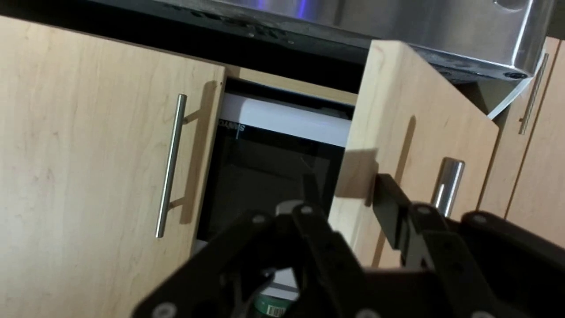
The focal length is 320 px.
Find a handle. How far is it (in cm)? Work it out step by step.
Position in the image: (181, 102)
Opposite edges: (159, 237), (182, 94)
Size in pixels = √((182 - 159)² + (237 - 94)²) = 145 px
Real size ≈ 20.0 cm
Distance = focal length · real size / size in pixels = 320 · 20.0 / 145 = 44.1 cm
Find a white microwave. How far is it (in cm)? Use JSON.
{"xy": [283, 129], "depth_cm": 49.3}
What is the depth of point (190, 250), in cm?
48.4
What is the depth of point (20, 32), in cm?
44.5
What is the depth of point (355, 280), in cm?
8.1
